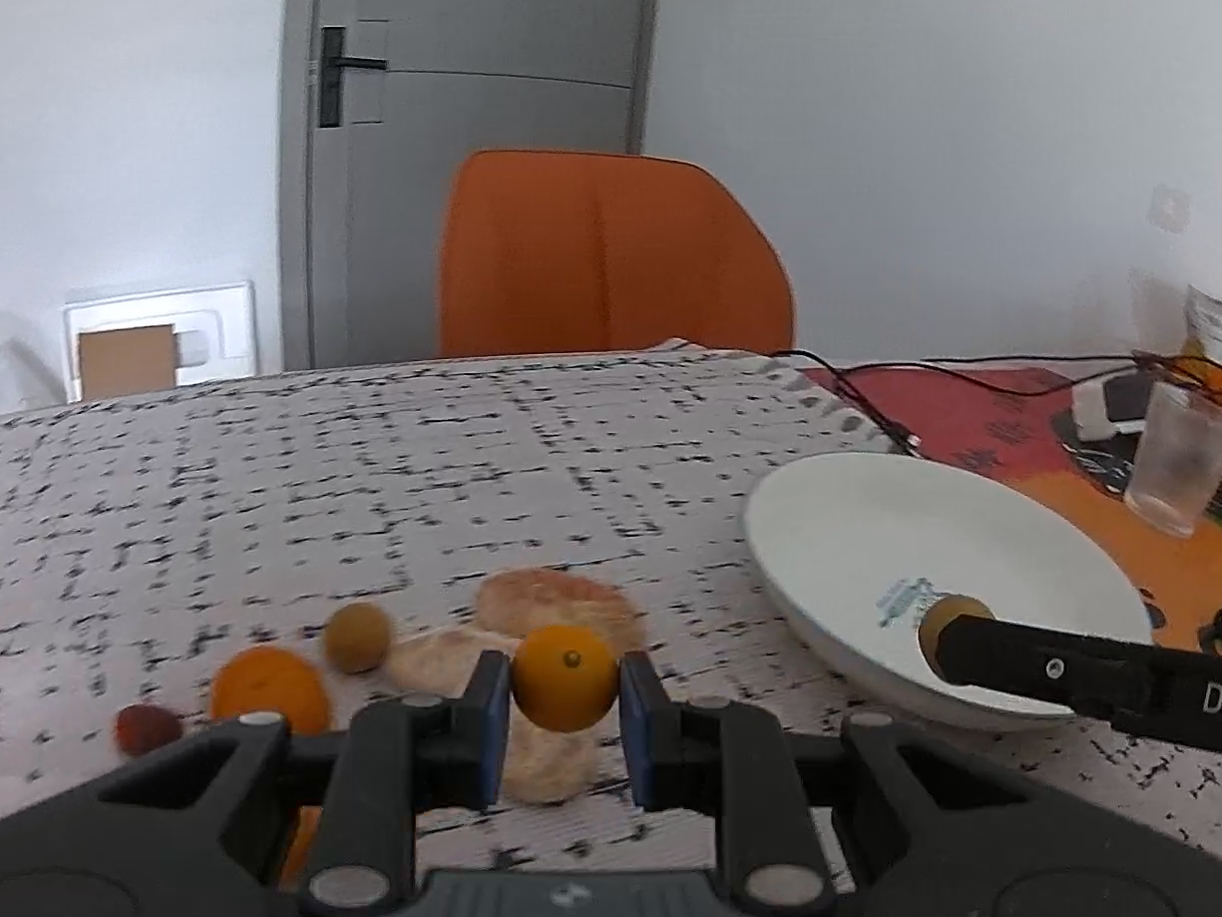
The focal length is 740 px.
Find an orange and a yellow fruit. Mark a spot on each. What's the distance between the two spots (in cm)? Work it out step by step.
Orange: pixel (567, 675), depth ~ 13.9 cm
Yellow fruit: pixel (356, 639), depth ~ 26.0 cm
Offset in the image plane ~ 7.9 cm
Depth offset = 26.0 - 13.9 = 12.1 cm
Distance = sqrt(offset in the image plane**2 + depth offset**2) = sqrt(7.9**2 + 12.1**2) = 14.5 cm
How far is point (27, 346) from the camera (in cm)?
137.6
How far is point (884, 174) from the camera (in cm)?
104.6
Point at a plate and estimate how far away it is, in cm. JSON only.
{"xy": [855, 540], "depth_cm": 35.6}
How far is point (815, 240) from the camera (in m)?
1.23
